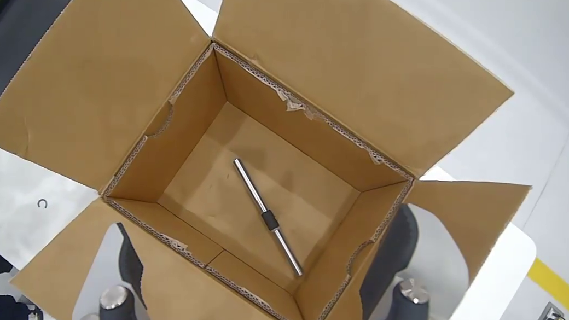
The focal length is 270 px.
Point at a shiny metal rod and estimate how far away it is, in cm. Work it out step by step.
Location: (266, 213)
Edge pixels: (235, 158), (300, 275)
Size in the image = sqrt((300 - 235)**2 + (275 - 158)**2) = 134 px
Actual size ~ 22.4 cm
Distance from the camera = focal length * actual size / size in the image = 270 * 22.4 / 134 = 45.1 cm
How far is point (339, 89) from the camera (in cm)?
29.4
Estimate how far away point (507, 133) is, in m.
1.15
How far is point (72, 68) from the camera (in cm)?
23.4
